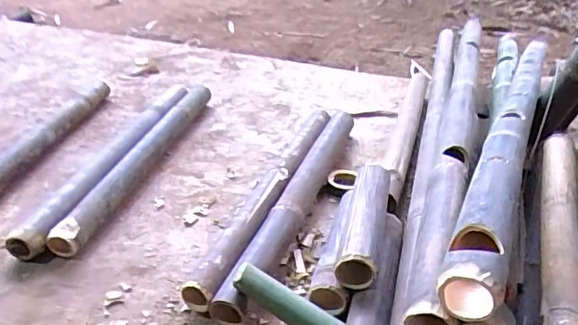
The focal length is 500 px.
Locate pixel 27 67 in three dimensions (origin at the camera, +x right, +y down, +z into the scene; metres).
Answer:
(-0.774, -0.280, 1.483)

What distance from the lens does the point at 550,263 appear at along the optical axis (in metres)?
0.671

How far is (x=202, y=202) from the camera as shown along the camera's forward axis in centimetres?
95.3

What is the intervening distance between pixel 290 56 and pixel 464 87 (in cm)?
119.0

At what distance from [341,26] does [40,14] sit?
1461 millimetres

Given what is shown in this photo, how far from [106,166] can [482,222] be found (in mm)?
683

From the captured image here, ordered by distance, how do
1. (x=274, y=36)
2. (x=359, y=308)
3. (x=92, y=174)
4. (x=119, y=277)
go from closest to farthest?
(x=359, y=308)
(x=119, y=277)
(x=92, y=174)
(x=274, y=36)

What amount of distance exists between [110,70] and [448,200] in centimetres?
112.9

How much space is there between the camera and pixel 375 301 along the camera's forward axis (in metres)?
0.688

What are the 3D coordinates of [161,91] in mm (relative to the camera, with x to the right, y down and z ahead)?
(-337, -186, 1321)

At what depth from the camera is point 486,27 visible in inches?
96.77

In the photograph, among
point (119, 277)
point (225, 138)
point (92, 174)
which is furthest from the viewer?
point (225, 138)

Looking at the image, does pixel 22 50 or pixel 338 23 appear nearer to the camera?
pixel 22 50

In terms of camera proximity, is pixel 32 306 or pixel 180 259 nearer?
pixel 32 306

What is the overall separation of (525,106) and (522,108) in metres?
0.021

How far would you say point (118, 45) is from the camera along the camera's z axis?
1592mm

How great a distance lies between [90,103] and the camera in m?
1.228

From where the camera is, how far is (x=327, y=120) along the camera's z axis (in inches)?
45.25

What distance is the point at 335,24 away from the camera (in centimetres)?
233.6

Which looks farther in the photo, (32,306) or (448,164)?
(448,164)

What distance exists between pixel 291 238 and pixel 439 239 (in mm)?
292

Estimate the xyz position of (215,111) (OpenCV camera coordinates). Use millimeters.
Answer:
(-187, -130, 1273)

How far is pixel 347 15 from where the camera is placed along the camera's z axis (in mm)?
2396
